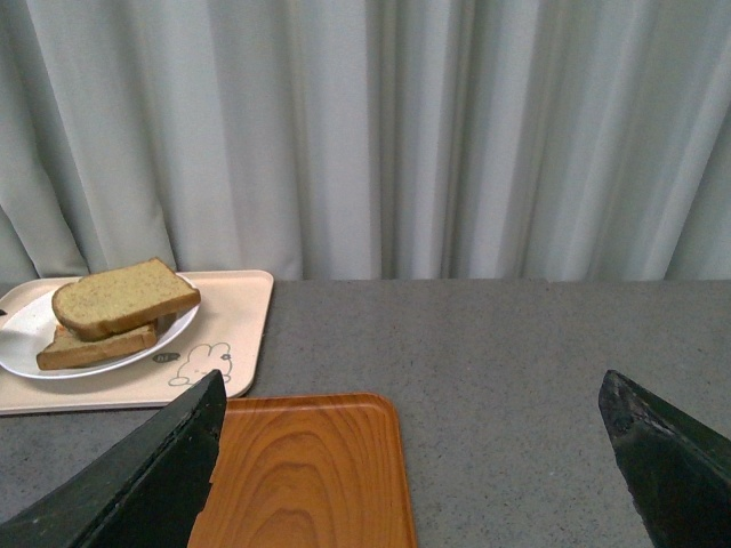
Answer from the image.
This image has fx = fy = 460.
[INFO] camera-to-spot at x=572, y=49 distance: 581 mm
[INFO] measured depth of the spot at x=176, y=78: 552 mm
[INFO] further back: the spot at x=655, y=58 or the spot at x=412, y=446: the spot at x=655, y=58
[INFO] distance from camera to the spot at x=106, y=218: 633 mm
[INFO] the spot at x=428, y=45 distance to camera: 557 mm
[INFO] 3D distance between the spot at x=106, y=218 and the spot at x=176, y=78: 223 mm
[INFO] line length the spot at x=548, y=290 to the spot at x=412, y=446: 371 mm
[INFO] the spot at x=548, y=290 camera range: 684 mm
